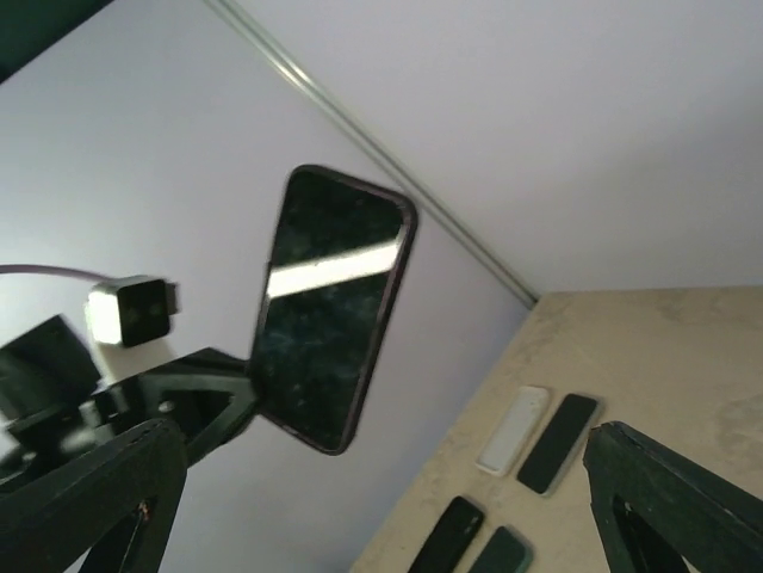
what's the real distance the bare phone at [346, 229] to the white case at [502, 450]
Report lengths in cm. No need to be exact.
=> I get 58 centimetres.
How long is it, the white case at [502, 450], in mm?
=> It's 151 millimetres long.
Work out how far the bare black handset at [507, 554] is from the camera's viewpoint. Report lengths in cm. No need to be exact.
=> Somewhere near 56 centimetres.
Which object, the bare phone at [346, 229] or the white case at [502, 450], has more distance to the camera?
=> The white case is farther.
